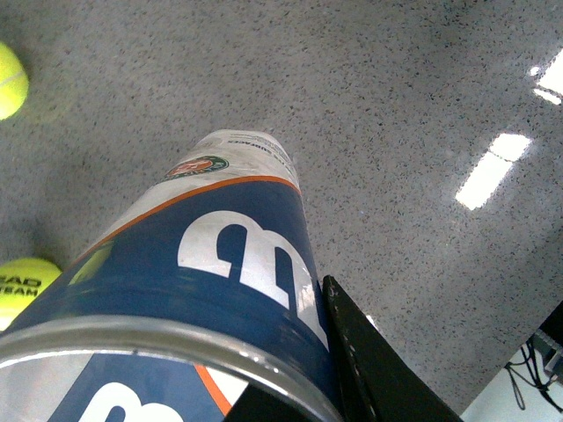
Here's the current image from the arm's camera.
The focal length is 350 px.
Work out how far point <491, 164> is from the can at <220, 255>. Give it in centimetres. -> 31.6 cm or so.
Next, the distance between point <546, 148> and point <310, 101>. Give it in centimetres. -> About 21.1 cm, straight-line.
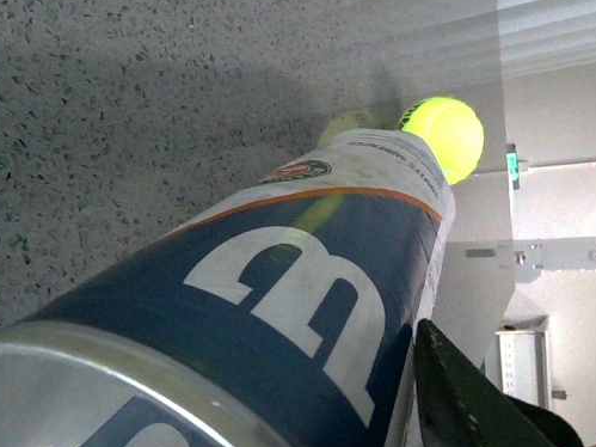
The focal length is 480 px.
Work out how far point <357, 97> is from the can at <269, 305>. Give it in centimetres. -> 27.0 cm or so.
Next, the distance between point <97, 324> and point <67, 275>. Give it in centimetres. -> About 7.7 cm, straight-line.
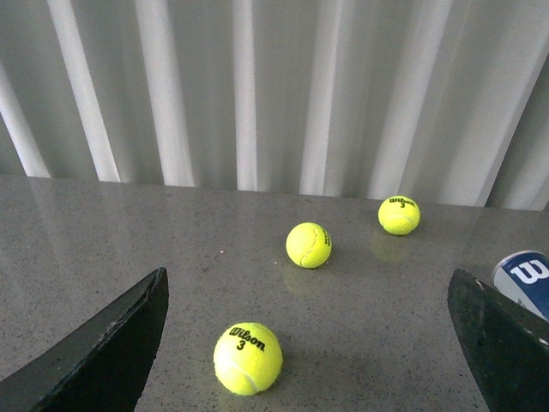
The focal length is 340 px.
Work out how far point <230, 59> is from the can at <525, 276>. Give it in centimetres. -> 53.2 cm or so.
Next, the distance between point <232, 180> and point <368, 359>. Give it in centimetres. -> About 45.6 cm, straight-line.
